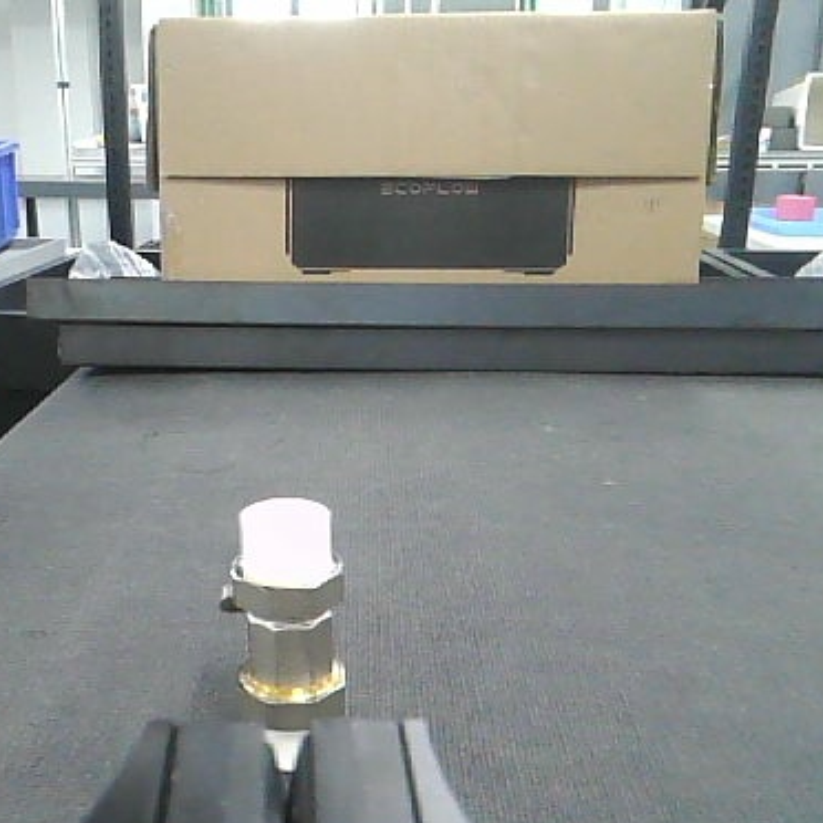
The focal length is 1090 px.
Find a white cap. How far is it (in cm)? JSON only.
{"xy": [284, 532], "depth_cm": 38.3}
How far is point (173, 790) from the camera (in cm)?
9.2
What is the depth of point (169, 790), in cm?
9.2
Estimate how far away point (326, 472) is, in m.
0.703
